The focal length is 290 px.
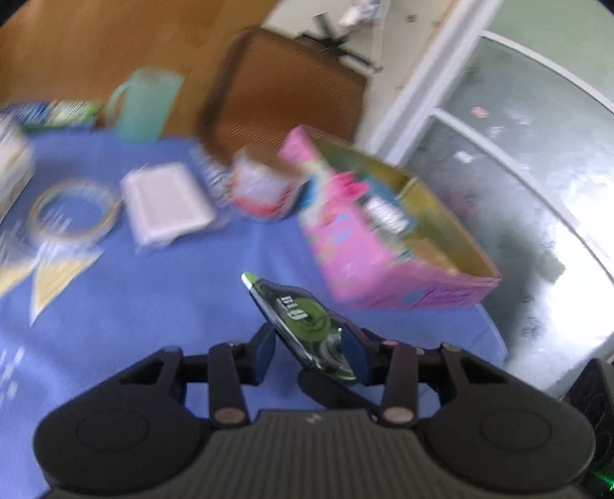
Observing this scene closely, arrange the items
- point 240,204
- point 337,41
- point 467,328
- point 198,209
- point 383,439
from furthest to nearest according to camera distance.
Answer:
1. point 337,41
2. point 467,328
3. point 240,204
4. point 198,209
5. point 383,439

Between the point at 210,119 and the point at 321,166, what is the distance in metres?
0.261

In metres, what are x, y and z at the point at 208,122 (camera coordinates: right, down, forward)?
(-0.185, -0.248, 0.437)

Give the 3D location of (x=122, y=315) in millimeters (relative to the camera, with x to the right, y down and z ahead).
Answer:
(-125, 34, 154)

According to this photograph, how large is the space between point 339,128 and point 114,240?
54.1cm

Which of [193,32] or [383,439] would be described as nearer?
[383,439]

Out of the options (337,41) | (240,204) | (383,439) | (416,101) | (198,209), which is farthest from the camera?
(416,101)

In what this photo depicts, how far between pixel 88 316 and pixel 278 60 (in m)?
0.493

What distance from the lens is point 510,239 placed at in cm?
49.1

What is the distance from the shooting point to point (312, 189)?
1.100ft

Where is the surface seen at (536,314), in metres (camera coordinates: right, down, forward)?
(0.458, 0.107, 0.447)

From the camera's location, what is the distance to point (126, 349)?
5.55 inches

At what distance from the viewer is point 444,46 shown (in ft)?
1.684

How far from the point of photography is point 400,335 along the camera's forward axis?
278 millimetres

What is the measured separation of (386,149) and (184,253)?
2.081 feet

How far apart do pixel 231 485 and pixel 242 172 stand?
288 mm

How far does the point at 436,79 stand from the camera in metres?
0.559

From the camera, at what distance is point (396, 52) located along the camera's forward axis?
537 millimetres

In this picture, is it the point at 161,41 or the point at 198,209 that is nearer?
the point at 198,209

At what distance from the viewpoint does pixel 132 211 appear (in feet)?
0.703

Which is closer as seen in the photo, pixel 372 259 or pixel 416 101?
pixel 372 259

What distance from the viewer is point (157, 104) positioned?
31.4cm

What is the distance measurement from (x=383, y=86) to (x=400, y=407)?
0.741 m
